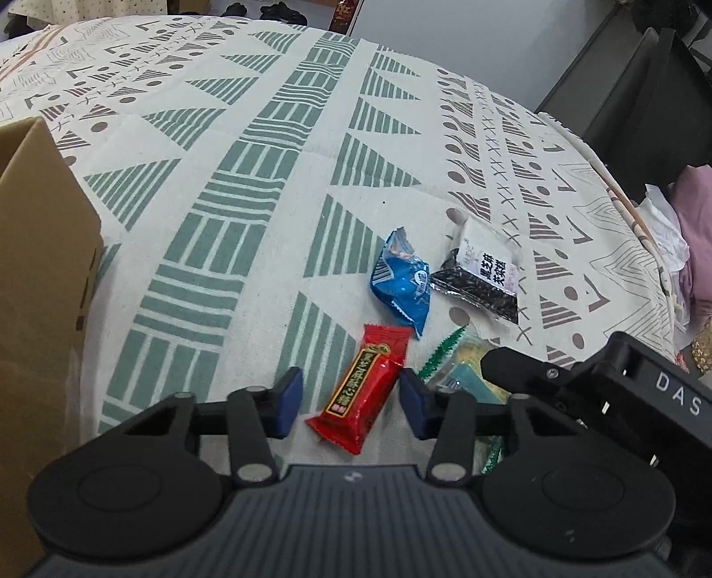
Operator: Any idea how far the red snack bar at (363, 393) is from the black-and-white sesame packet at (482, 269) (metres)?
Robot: approx 0.117 m
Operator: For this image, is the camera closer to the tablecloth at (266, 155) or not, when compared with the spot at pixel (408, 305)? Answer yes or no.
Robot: No.
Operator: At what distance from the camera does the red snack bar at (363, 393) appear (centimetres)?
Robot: Looks like 14.5 cm.
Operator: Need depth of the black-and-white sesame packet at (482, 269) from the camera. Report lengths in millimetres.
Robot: It's 205 mm away.
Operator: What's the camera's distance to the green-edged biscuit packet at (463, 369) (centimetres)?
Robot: 16.6 cm, roughly.
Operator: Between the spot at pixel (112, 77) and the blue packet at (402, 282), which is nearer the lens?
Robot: The blue packet at (402, 282) is nearer the lens.
